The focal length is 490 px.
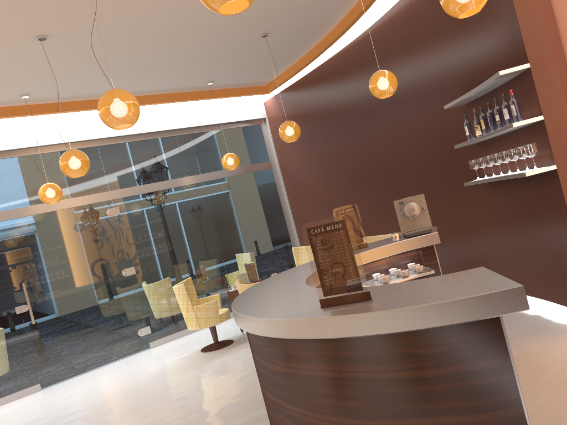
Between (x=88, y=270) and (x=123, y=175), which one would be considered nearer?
(x=88, y=270)

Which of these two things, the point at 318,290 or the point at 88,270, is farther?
the point at 88,270

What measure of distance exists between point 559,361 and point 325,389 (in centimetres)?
231

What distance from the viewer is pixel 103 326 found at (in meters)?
7.62

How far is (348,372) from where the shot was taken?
2.20m

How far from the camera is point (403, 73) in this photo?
6.43 metres

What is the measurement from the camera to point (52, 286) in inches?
288

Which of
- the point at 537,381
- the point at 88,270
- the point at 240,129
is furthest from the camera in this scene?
the point at 240,129

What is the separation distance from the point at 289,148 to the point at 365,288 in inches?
285

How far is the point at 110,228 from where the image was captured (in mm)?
7880

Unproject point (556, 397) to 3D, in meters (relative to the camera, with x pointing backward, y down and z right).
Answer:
(-3.16, 1.19, 1.75)

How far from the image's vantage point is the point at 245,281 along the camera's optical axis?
29.7 feet

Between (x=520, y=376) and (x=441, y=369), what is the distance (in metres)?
2.00

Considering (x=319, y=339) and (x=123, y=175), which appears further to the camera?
(x=123, y=175)

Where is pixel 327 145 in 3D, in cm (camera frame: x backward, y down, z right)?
(-840, -115, 75)

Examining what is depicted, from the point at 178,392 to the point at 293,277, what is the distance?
2494 millimetres

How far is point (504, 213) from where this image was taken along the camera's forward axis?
204 inches

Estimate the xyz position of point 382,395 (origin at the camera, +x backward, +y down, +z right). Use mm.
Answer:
(-2122, 791, 427)

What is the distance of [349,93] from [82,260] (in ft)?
16.0

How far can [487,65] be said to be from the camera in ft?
15.7

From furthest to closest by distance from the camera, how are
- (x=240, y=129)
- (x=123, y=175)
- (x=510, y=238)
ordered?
(x=240, y=129), (x=123, y=175), (x=510, y=238)

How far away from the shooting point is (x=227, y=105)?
9.27 meters

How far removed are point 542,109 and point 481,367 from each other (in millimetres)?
2885
